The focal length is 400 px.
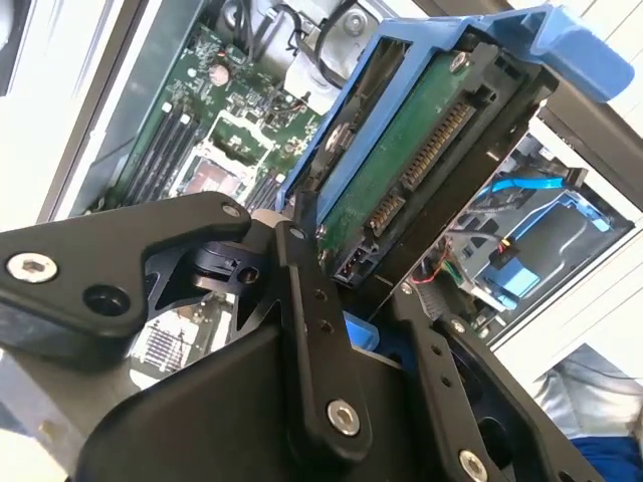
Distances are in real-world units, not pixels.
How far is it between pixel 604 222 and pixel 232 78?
1.217 feet

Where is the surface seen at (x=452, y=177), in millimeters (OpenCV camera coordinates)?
(35, -16, 105)

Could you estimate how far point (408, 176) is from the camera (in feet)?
0.36

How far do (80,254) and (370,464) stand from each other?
64 mm

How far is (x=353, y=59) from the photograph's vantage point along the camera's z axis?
0.32 meters

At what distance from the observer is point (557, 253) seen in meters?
0.39

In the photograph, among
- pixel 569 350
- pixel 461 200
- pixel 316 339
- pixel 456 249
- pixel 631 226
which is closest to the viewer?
pixel 316 339

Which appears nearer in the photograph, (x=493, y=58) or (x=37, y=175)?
(x=493, y=58)

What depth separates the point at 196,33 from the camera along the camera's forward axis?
393 mm

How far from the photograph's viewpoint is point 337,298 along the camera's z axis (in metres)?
0.10

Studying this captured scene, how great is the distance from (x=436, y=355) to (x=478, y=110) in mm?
61

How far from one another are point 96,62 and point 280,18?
197 millimetres

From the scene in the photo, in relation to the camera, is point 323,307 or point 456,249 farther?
point 456,249

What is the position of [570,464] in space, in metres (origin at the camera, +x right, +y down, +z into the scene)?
(0.053, 0.048, 0.083)

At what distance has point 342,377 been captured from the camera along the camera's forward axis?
7.4cm

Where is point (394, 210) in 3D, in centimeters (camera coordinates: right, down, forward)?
(2.1, -0.8, 11.3)

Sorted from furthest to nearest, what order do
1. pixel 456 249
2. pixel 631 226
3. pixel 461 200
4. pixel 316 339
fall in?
pixel 456 249 → pixel 631 226 → pixel 461 200 → pixel 316 339

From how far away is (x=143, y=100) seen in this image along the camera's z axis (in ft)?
1.22

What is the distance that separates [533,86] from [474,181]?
2.6cm

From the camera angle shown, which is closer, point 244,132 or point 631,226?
point 631,226

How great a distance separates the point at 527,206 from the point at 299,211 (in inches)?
11.26

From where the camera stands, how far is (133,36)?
26.1 cm

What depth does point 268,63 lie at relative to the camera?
414 millimetres
